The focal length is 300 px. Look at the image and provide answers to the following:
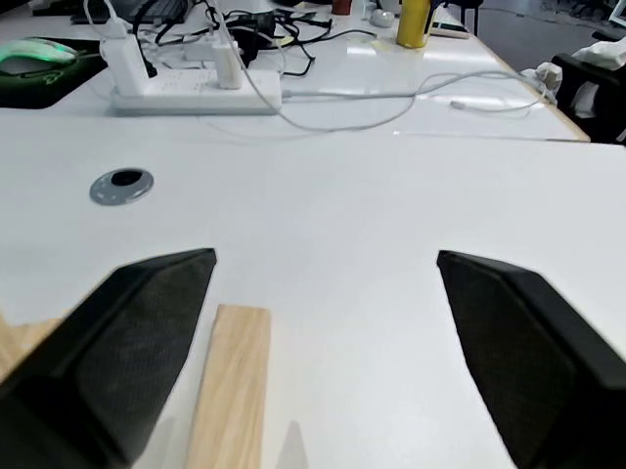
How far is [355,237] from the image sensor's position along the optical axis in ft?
0.928

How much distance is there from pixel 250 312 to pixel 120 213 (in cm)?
18.2

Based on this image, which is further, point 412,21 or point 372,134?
point 412,21

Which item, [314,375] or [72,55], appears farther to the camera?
[72,55]

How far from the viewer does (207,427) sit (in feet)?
0.539

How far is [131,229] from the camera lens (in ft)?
0.908

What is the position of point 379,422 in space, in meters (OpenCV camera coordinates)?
(0.038, 0.107, 0.183)

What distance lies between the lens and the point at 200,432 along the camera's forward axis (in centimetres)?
16.2

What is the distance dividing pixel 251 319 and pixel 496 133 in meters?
0.436

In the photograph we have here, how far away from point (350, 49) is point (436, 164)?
0.431 m

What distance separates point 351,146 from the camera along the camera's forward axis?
39.0cm

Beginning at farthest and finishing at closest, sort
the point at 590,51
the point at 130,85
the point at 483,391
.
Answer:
the point at 590,51
the point at 130,85
the point at 483,391

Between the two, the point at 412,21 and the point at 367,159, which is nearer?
the point at 367,159

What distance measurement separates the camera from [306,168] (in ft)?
1.155

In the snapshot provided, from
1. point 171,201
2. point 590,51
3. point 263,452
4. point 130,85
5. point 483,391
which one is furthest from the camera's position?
point 590,51

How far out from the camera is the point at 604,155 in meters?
0.402

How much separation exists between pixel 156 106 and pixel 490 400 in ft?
1.590

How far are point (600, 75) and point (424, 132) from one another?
1002mm

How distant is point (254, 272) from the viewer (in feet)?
0.826

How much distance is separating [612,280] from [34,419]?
380 millimetres

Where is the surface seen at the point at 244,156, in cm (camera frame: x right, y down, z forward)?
(-8.9, -11.2, 36.1)

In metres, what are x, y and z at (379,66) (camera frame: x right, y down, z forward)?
(0.120, -0.354, 0.580)

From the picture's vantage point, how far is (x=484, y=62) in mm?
629
